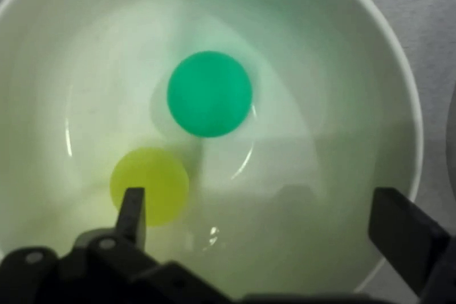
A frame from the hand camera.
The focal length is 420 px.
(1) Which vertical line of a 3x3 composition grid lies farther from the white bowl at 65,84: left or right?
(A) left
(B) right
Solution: (B)
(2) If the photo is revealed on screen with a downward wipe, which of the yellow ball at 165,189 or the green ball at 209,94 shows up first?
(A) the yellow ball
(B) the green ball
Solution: (B)
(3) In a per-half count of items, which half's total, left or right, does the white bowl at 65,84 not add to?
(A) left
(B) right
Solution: (B)
